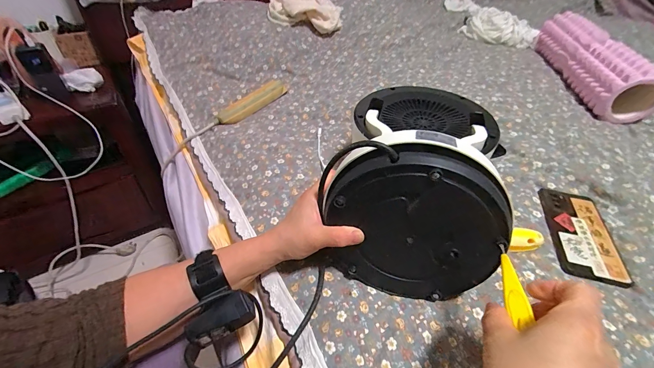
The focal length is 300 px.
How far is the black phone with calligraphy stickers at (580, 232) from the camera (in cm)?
43.4
